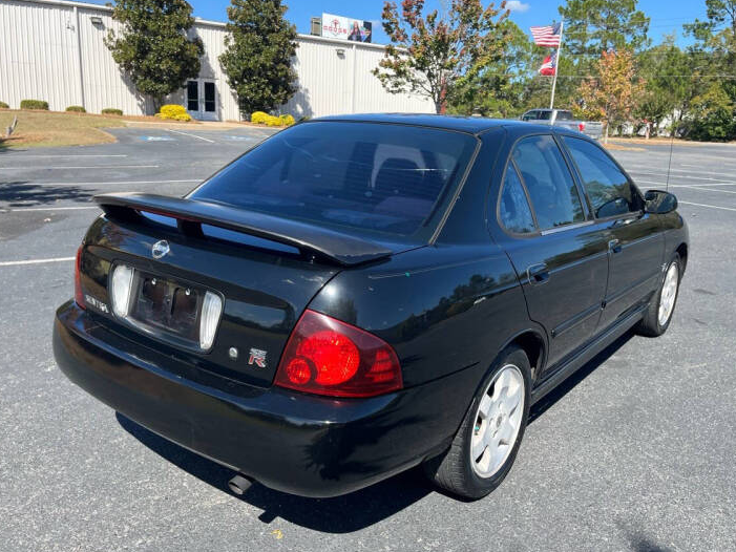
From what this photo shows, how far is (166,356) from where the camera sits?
7.91 feet

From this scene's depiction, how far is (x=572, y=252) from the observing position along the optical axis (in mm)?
3242

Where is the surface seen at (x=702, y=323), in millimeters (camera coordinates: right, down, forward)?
(2899, 413, 5531)

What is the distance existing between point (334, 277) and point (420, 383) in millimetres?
502

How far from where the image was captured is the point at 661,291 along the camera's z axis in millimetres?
4912

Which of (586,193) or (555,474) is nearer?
(555,474)

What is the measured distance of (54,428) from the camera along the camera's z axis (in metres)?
3.19

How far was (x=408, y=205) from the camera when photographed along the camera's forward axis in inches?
110

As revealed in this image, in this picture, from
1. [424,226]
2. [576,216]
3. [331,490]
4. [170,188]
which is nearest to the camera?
[331,490]

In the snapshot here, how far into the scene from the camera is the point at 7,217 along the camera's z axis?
27.7ft

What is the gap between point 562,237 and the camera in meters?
3.20

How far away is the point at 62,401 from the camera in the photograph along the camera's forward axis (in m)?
3.48

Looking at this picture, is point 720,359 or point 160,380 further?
point 720,359

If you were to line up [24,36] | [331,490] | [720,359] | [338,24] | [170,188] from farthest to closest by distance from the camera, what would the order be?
1. [338,24]
2. [24,36]
3. [170,188]
4. [720,359]
5. [331,490]

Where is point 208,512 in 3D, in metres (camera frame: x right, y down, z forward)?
(-0.66, 0.98, 2.63)

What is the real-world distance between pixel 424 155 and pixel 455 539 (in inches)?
66.5

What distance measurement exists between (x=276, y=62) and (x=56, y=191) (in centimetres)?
2954

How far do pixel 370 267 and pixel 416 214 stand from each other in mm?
629

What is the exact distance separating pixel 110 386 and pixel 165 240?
0.63 m

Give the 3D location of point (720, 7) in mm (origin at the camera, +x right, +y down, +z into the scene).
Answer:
(34975, -26602, 63268)

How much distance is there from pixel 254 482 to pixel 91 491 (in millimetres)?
731

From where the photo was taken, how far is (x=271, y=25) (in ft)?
123

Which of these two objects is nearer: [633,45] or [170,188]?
[170,188]
